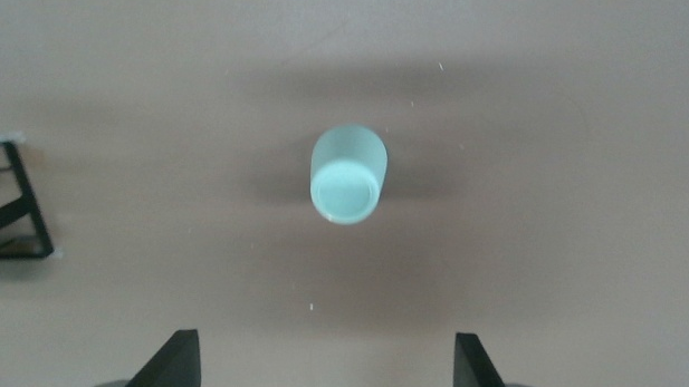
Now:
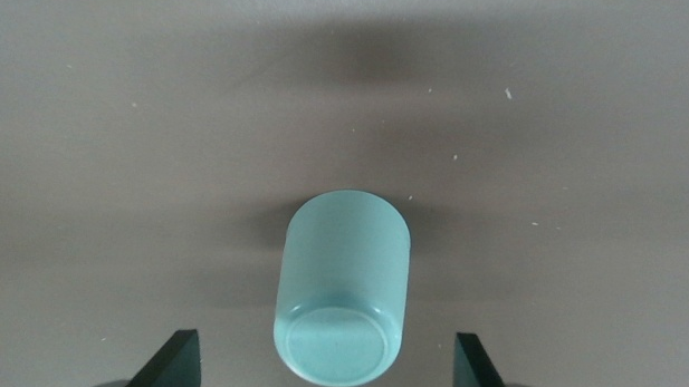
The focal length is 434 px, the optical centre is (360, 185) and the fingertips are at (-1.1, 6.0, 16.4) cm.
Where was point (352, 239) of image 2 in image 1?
[352, 144]
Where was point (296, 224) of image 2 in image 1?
[318, 144]
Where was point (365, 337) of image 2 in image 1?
[360, 187]
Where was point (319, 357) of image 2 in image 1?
[335, 199]
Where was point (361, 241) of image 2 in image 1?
[357, 145]
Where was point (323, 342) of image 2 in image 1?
[337, 190]
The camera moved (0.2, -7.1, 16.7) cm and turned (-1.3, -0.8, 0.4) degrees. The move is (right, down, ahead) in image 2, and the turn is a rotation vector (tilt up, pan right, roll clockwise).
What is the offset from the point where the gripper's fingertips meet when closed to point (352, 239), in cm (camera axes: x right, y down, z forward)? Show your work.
In image 1: (352, 144)
Lens distortion: small
Without the rotation = (352, 144) rotated by (1.3, 0.8, -0.4) degrees = (358, 134)
Shift in y = 134 - 239 = -105 px
Pixels from centre = 134 - 185 = -51 px
Depth = (focal length * move down - pixels from centre * move ahead) / shift = (434 * (-7.1) - (-51) * 16.7) / (-105) = (-3081.4 - (-851.7)) / (-105) = -2229.7 / (-105) = 21.2 cm
Right of the camera = (x - centre x) * depth / focal length = (352 - 360) * 21.2 / 434 = -0.4 cm
Down from the camera = (y - centre y) * depth / focal length = (239 - 185) * 21.2 / 434 = 2.6 cm
From the fingertips = (right, down, depth) - fingertips = (-0.4, 2.6, 21.2) - (-1.1, 6.0, 16.4) = (0.7, -3.4, 4.8) cm
If I closed now, would that point be between the fingertips? no
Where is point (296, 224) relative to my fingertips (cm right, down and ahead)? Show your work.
In image 1: (318, 144)
Lens distortion: small
Without the rotation = (318, 144) rotated by (1.3, 0.8, -0.4) degrees = (324, 134)
Shift in y = 134 - 224 = -90 px
Pixels from centre = 134 - 185 = -51 px
Depth = (focal length * move down - pixels from centre * move ahead) / shift = (434 * (-7.1) - (-51) * 16.7) / (-90) = (-3081.4 - (-851.7)) / (-90) = -2229.7 / (-90) = 24.8 cm
Right of the camera = (x - centre x) * depth / focal length = (296 - 360) * 24.8 / 434 = -3.7 cm
Down from the camera = (y - centre y) * depth / focal length = (224 - 185) * 24.8 / 434 = 2.2 cm
From the fingertips = (right, down, depth) - fingertips = (-3.7, 2.2, 24.8) - (-1.1, 6.0, 16.4) = (-2.6, -3.8, 8.4) cm
If I closed now, would that point be between the fingertips? no
